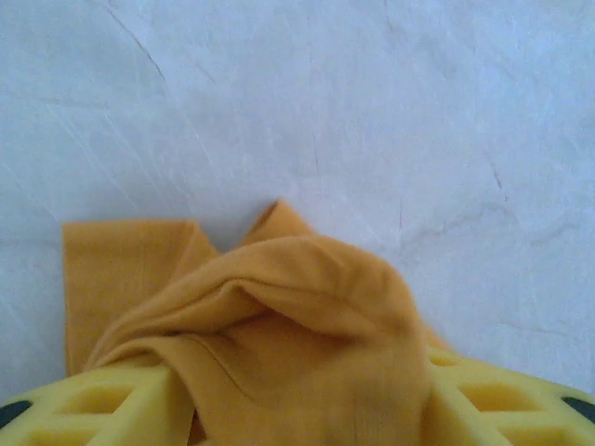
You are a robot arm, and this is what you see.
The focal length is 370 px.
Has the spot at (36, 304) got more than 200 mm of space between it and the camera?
no

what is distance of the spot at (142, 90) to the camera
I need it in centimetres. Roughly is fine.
about 12 cm

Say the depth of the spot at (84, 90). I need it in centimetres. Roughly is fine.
about 12 cm

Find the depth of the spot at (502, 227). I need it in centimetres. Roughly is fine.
about 19 cm

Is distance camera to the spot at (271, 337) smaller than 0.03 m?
no

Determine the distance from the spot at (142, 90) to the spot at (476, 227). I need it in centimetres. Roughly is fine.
about 16 cm

